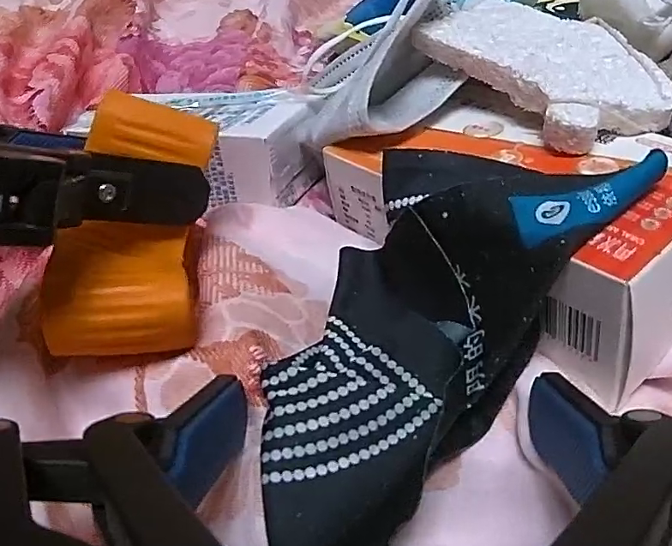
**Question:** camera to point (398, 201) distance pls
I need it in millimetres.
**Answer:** ~191 millimetres

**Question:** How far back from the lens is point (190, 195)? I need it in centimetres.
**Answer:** ~16.5 centimetres

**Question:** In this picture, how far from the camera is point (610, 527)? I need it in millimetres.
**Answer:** ~63 millimetres

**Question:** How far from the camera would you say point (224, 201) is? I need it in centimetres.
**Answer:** ~25.1 centimetres

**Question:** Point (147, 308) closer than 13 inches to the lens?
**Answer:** yes

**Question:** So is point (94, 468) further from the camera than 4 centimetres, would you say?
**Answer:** yes

